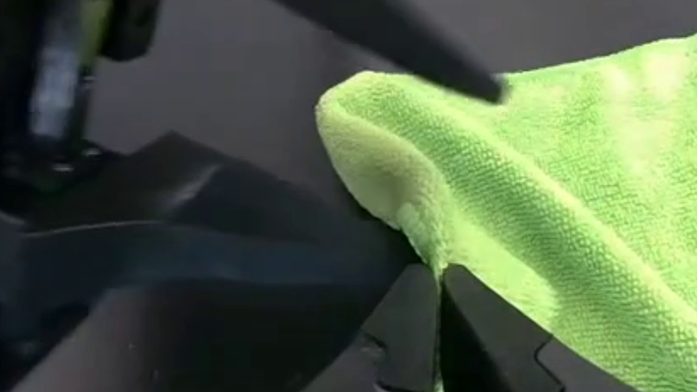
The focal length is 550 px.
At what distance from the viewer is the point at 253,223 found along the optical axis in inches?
4.81

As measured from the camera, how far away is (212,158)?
5.60 inches

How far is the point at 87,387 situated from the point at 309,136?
0.12 metres

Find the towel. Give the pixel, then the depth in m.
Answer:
(658, 221), 0.180 m

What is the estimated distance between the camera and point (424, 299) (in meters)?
0.09

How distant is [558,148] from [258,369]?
0.435 ft

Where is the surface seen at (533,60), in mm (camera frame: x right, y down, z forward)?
(77, -56, 222)

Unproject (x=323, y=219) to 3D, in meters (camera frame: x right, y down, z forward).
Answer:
(-0.006, 0.006, 0.131)

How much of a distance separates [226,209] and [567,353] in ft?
0.26

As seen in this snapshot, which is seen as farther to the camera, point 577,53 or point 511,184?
point 577,53

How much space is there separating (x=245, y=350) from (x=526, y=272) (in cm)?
9.7

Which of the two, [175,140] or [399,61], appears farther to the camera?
[175,140]

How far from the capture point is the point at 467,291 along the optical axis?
8.9 centimetres

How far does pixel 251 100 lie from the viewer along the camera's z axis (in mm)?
239

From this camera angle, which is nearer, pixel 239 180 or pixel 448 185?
pixel 239 180

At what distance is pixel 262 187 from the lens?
13.6 centimetres

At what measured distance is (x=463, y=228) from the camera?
0.599ft

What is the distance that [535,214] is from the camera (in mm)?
172
